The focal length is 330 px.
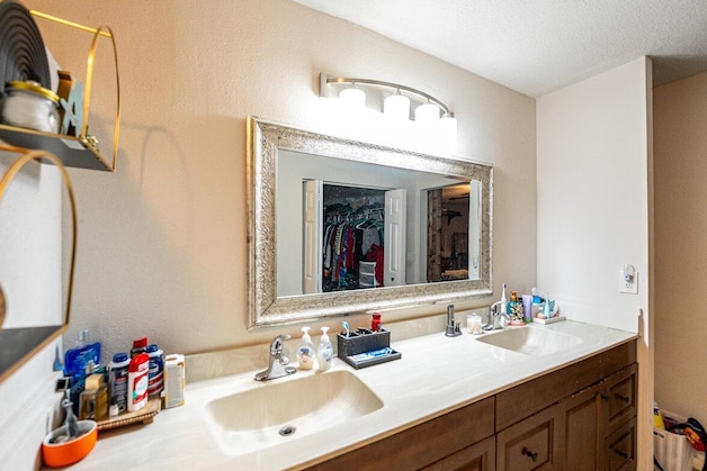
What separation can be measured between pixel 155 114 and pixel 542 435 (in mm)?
1791

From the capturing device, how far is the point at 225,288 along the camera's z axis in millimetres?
1198

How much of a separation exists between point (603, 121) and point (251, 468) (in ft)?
7.52

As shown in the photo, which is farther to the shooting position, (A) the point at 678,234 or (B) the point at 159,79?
(A) the point at 678,234

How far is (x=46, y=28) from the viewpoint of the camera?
0.95 meters

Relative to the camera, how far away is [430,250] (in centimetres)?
170

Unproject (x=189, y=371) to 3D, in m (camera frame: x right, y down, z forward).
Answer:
(-0.55, 0.46, 1.12)

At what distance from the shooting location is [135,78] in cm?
106

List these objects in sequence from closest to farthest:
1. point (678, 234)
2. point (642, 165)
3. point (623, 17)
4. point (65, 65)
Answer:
point (65, 65) → point (623, 17) → point (642, 165) → point (678, 234)

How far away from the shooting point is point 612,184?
1807 mm

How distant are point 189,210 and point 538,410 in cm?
145

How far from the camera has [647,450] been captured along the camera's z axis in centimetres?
169

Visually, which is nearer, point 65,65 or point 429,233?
point 65,65

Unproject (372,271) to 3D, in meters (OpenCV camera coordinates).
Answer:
(0.09, 0.17, 1.52)

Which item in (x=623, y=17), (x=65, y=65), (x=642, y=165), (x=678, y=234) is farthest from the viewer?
(x=678, y=234)

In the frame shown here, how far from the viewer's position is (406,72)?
162 centimetres

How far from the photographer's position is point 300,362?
123 cm

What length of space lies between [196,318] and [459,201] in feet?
4.59

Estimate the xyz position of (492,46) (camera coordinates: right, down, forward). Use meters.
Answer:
(0.68, -0.92, 1.60)

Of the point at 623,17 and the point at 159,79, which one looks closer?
the point at 159,79

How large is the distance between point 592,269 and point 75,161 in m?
2.33

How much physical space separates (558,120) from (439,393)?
6.20ft

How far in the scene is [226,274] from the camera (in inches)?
47.2
